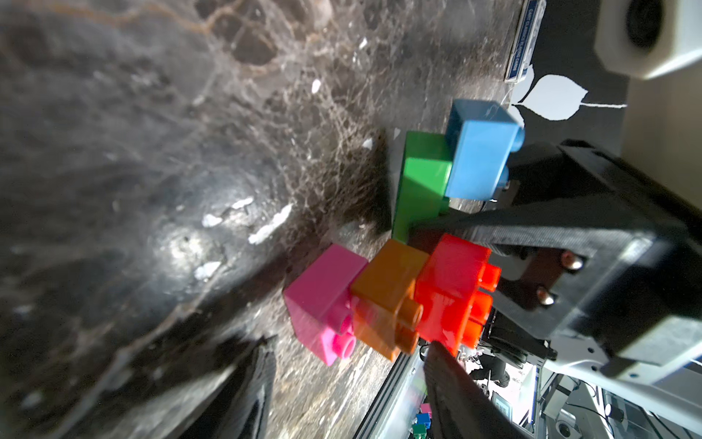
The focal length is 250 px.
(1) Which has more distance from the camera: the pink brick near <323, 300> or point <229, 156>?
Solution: pink brick near <323, 300>
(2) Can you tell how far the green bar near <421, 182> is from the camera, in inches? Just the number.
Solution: 4.3
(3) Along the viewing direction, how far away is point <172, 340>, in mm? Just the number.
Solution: 65
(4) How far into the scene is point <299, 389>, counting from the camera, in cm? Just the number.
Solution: 12.7
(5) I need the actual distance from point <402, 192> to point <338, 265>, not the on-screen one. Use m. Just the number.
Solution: 0.044
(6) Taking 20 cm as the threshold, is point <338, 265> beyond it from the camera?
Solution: No
